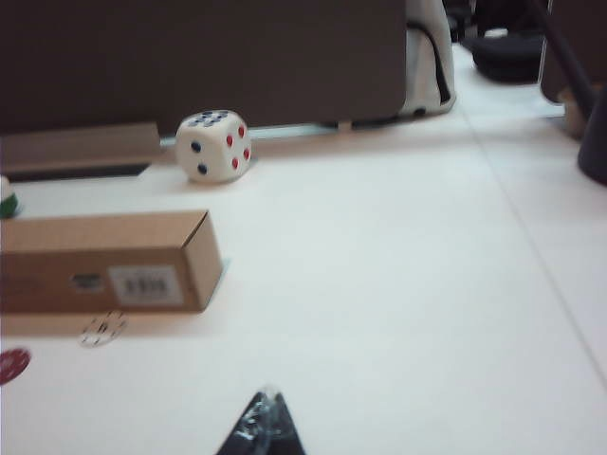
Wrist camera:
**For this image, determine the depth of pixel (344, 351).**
around 31.9 cm

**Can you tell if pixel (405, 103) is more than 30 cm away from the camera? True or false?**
true

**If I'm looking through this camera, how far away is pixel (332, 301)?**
around 36.7 cm

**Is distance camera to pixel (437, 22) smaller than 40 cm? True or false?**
false

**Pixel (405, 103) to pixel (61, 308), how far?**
around 58.5 cm

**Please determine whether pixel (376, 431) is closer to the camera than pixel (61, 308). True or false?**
true

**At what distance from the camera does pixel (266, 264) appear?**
around 42.7 cm

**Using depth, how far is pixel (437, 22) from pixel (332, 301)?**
around 53.7 cm

